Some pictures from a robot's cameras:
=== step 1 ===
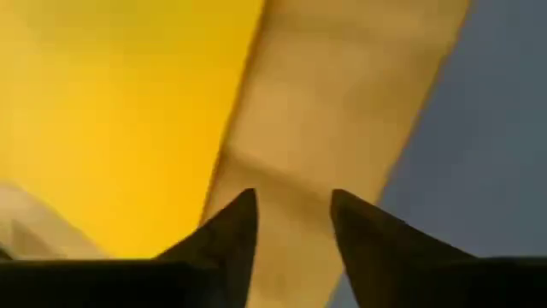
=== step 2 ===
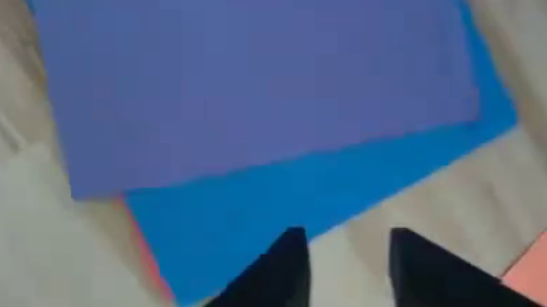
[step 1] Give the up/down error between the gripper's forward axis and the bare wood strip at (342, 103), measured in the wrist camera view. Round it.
up: 3 cm
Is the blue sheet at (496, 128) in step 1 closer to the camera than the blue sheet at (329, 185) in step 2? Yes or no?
yes
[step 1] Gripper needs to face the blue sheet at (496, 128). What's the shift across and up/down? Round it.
right: 9 cm / up: 2 cm
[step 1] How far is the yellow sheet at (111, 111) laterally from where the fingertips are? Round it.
left: 13 cm
